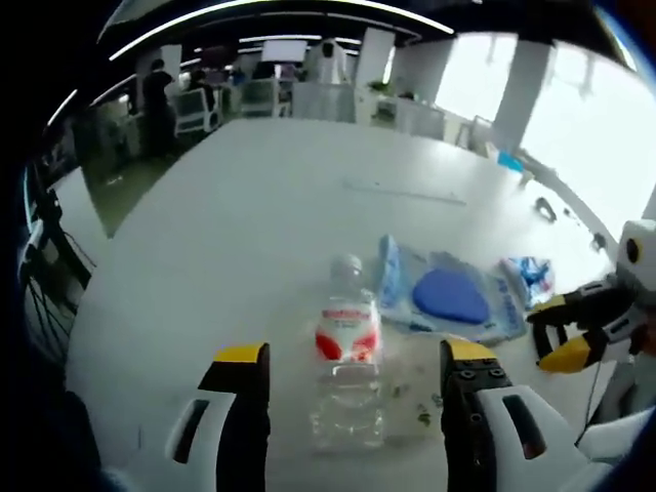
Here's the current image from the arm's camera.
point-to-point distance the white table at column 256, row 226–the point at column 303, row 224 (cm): 6.8
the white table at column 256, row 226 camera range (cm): 28.5
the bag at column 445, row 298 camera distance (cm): 23.6
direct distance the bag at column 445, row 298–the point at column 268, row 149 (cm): 52.1
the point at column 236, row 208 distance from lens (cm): 30.4
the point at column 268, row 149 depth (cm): 48.9
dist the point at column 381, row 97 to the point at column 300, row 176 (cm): 332.6
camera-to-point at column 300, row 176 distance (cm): 40.1
